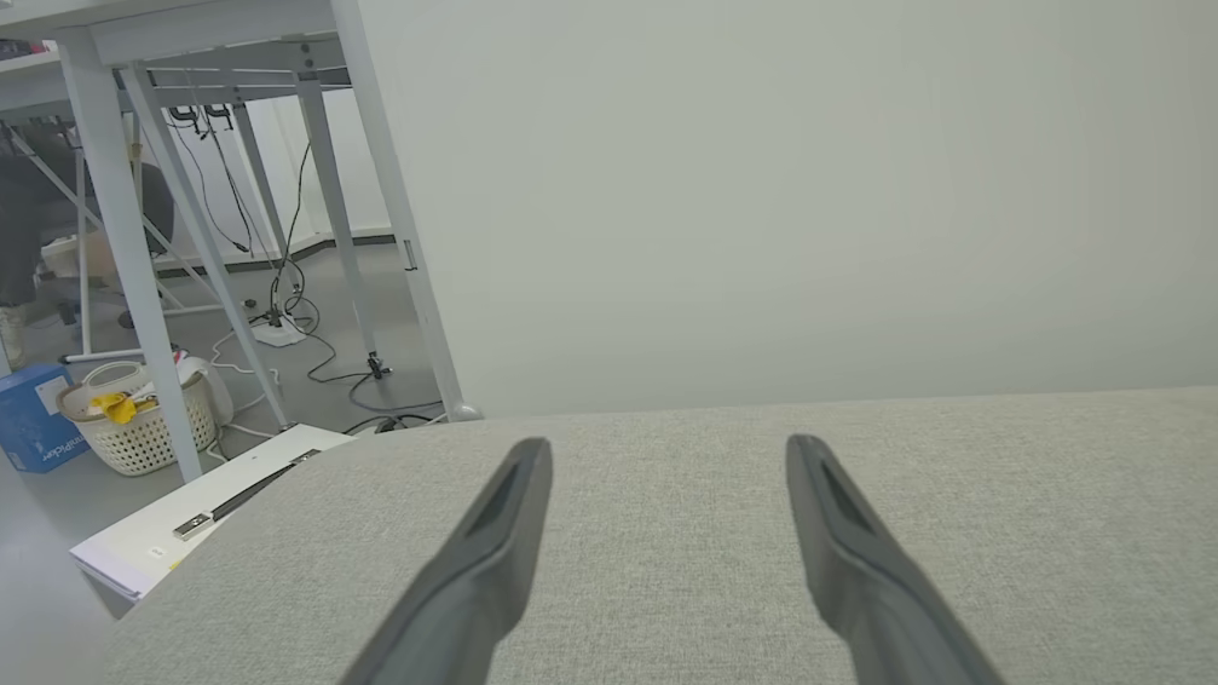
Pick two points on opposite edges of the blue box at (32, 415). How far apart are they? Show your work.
Actual size ≈ 18.8 cm
Edges: (14, 373), (54, 466)
Size in the image = √((54 − 14)² + (466 − 373)²) = 101 px
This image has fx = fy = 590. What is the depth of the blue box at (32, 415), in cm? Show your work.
Depth = focal length × actual size ÷ size in the image = 590 × 18.8 ÷ 101 = 109.8 cm
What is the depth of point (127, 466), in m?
1.042
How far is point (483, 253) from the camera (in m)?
0.610
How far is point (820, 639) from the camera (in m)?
0.234
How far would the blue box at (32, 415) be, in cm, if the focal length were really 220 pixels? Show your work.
Depth = focal length × actual size ÷ size in the image = 220 × 18.8 ÷ 101 = 41.0 cm
